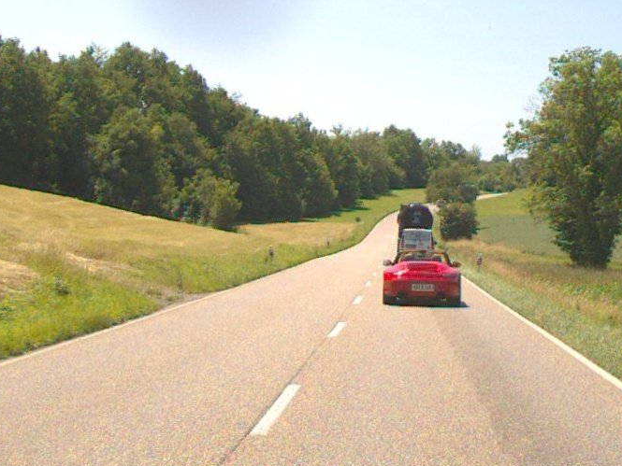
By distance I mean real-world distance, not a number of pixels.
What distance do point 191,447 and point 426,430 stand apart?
200 centimetres

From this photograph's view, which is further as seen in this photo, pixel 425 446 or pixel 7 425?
pixel 7 425

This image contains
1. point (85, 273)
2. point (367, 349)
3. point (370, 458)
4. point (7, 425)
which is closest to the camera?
point (370, 458)

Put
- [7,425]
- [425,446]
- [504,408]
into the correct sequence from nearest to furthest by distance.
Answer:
[425,446] → [7,425] → [504,408]

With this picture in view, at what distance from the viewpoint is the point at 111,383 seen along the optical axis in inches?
639

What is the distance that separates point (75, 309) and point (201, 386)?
12225 millimetres

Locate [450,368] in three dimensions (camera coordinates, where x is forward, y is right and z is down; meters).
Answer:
(18.12, 1.68, 1.55)

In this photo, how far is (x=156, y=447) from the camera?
11.3 metres

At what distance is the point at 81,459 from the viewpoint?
10.7 m

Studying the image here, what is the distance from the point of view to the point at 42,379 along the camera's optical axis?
16.7 metres

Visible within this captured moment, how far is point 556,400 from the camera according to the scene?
576 inches

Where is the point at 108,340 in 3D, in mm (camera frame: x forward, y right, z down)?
(22632, -2946, 1511)

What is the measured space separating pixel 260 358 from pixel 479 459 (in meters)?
8.85

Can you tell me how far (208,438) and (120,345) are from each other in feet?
32.8

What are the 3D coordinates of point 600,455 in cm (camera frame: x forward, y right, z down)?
(1084, 210, 155)

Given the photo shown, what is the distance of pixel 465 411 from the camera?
44.6 ft

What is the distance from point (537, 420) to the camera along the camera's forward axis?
43.0ft

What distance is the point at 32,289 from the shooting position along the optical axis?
1226 inches

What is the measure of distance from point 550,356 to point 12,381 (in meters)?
7.32

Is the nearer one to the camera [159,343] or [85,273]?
[159,343]

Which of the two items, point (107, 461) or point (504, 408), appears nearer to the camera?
point (107, 461)

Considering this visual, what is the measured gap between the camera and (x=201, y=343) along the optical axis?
22.1 metres

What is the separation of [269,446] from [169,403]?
3000 mm
